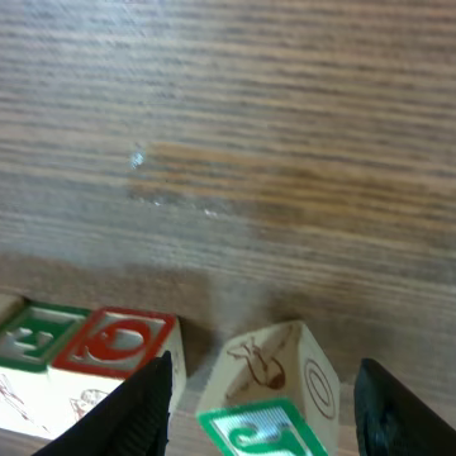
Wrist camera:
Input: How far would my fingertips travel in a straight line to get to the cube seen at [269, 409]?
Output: 0.4 inches.
